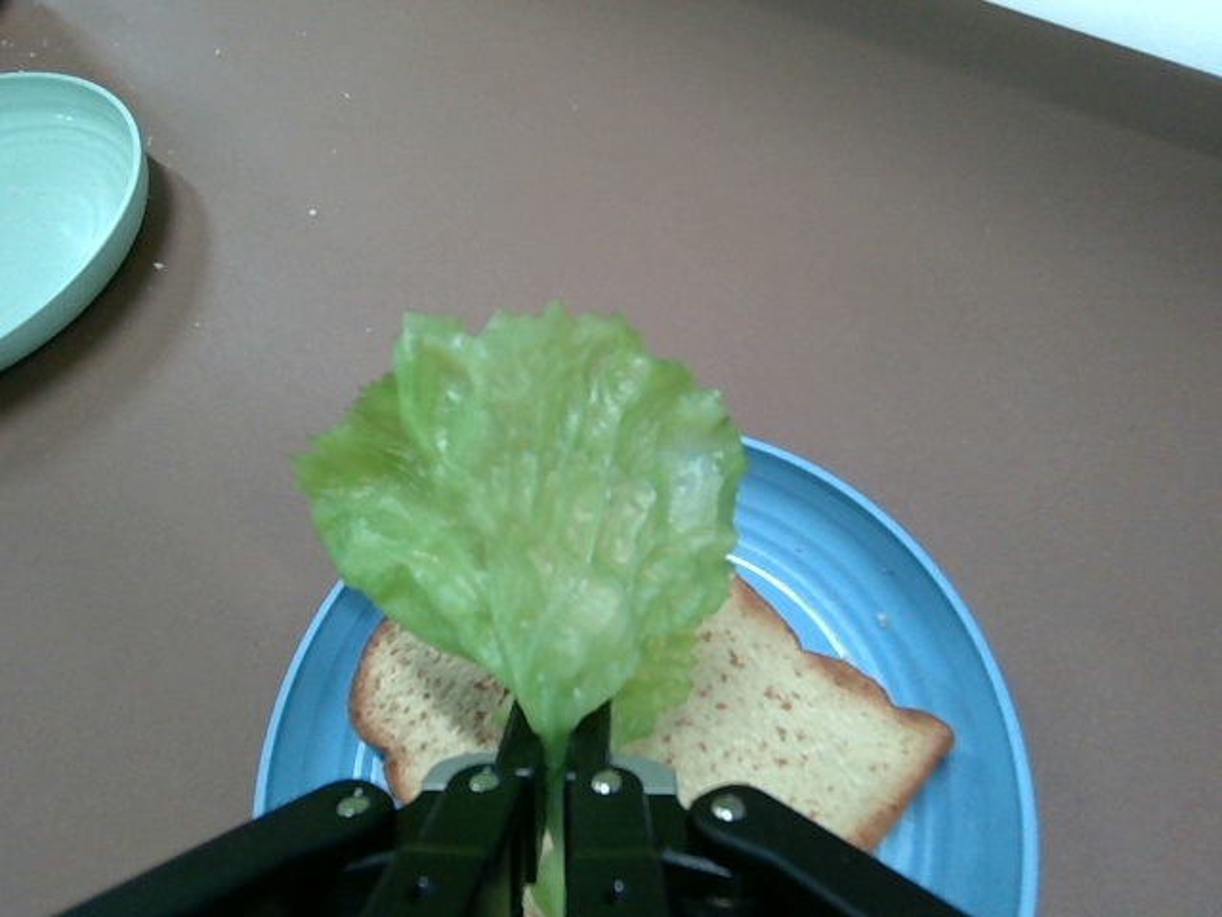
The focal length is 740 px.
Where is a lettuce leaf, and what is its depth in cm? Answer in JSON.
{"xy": [524, 491], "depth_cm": 13.9}
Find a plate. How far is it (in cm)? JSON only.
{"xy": [860, 591], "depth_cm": 21.4}
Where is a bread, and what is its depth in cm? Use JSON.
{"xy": [778, 717], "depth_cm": 19.1}
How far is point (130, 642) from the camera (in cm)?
25.0
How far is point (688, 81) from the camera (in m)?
0.360
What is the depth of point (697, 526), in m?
0.144
